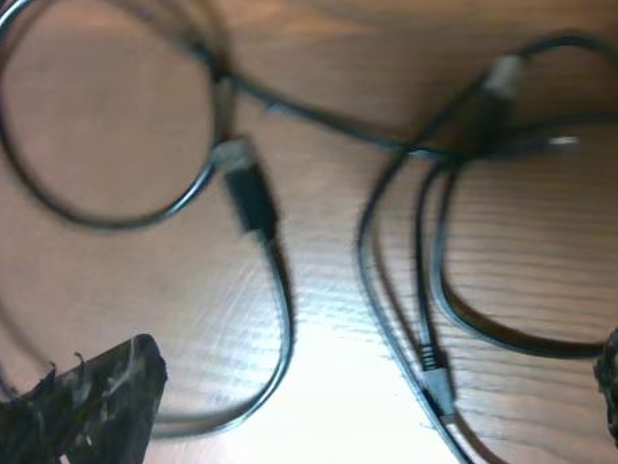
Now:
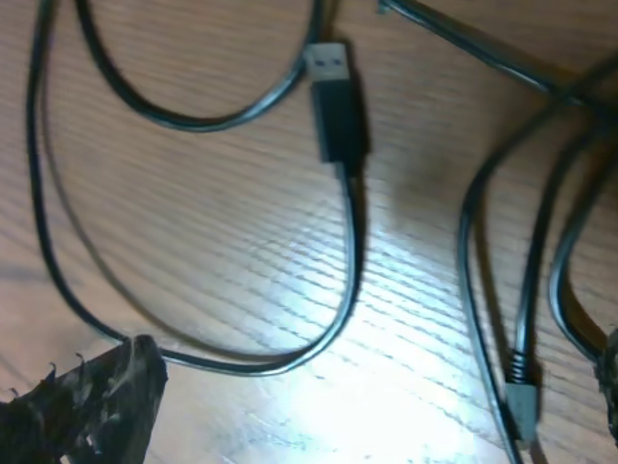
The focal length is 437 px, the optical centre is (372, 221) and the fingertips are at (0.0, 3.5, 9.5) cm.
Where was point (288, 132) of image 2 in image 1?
[210, 215]
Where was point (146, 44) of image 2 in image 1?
[72, 169]
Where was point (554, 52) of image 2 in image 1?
[399, 121]
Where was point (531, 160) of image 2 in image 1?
[400, 200]
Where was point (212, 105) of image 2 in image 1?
[139, 208]
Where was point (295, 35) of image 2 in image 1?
[204, 139]
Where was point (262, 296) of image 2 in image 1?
[214, 357]
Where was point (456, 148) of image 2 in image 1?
[344, 201]
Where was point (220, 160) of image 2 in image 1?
[154, 252]
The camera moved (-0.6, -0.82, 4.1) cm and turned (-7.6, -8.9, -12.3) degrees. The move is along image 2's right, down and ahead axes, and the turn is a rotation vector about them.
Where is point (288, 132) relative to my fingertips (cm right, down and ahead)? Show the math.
Match in image 1: (210, 215)
Lens distortion: small
Without the rotation = (210, 215) rotated by (7.6, 8.9, 12.3) degrees = (292, 132)
Shift in x = 292 - 288 = 4 px, too small to triangulate
Depth by eye: about 16.1 cm
Right of the camera = (x - centre x) * depth / focal length = (288 - 372) * 16.1 / 437 = -3.1 cm
Down from the camera = (y - centre y) * depth / focal length = (132 - 221) * 16.1 / 437 = -3.3 cm
Offset = (right, down, depth) - fingertips = (-3.1, -3.3, 16.1) - (0.0, 3.5, 9.5) = (-3.1, -6.8, 6.6) cm
Between the fingers? no
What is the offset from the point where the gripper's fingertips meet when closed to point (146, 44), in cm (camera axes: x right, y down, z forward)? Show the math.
Match in image 1: (72, 169)
Lens distortion: small
Without the rotation = (72, 169) rotated by (7.6, 8.9, 12.3) degrees = (177, 63)
Shift in x = 177 - 146 = 31 px
Pixels from centre = 177 - 372 = -195 px
Depth = (focal length * move right - pixels from centre * move ahead) / shift = (437 * (-0.6) - (-195) * 4.1) / 31 = (-262.2 - (-799.5)) / 31 = 537.3 / 31 = 17.3 cm
Right of the camera: about -9.1 cm
Down from the camera: about -7.1 cm
Offset = (right, down, depth) - fingertips = (-9.1, -7.1, 17.3) - (0.0, 3.5, 9.5) = (-9.1, -10.6, 7.8) cm
Between the fingers? no
